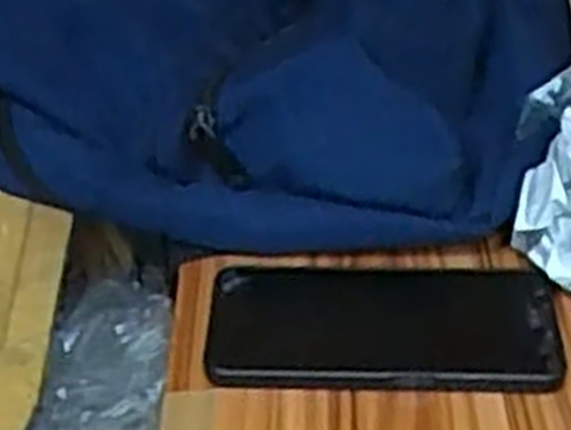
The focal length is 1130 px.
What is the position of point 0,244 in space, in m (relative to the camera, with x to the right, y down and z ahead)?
(-0.158, 0.016, 0.628)

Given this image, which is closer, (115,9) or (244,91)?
(244,91)

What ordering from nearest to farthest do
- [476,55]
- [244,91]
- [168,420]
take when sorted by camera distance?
[168,420], [244,91], [476,55]

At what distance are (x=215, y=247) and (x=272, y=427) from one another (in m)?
0.128

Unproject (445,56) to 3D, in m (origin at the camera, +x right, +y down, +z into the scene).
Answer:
(0.093, -0.093, 0.658)

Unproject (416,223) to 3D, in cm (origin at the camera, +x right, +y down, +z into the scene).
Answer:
(7.0, 0.5, 60.1)

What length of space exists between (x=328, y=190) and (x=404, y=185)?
0.134ft

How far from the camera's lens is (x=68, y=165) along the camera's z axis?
636 millimetres

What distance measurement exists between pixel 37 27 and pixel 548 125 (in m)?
0.321

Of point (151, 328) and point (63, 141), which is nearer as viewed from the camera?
point (151, 328)

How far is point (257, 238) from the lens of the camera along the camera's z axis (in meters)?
0.610

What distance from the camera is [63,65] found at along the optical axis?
0.685 metres

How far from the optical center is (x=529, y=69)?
0.666 m

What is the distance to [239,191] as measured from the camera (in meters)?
0.615

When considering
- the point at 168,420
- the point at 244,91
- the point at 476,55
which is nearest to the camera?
the point at 168,420

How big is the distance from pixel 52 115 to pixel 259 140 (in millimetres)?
134

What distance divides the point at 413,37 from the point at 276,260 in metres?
0.165

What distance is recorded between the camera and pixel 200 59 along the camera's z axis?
68.2cm

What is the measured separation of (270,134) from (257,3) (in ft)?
0.556

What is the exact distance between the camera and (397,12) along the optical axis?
0.700 m

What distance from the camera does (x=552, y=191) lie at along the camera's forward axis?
22.41 inches

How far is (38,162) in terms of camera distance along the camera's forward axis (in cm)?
64.3
